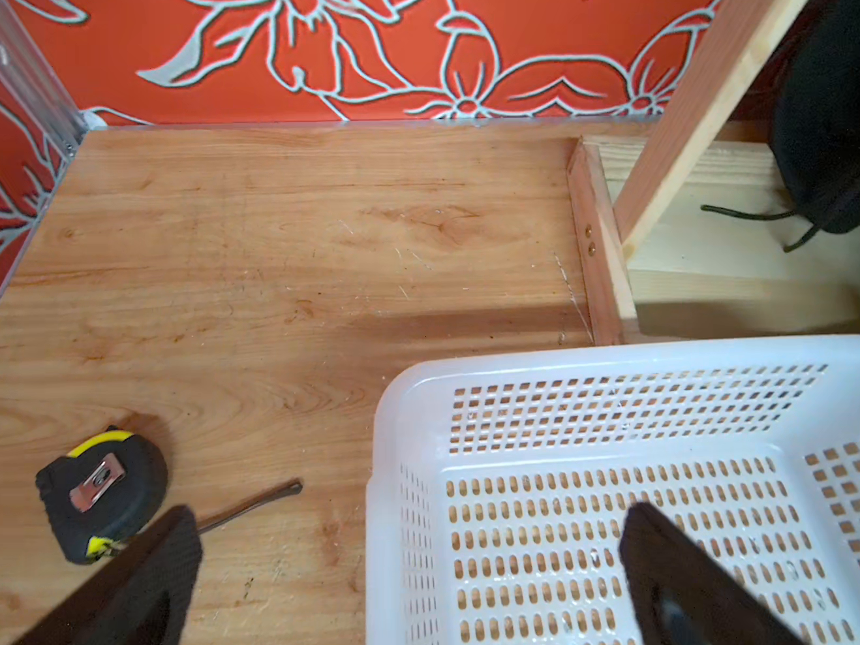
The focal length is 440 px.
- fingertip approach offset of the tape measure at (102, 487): 14.2 cm
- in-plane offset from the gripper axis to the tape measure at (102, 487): left: 20.7 cm and down: 16.5 cm
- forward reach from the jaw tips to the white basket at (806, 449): 17.2 cm
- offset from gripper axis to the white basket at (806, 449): right: 29.5 cm and down: 16.4 cm
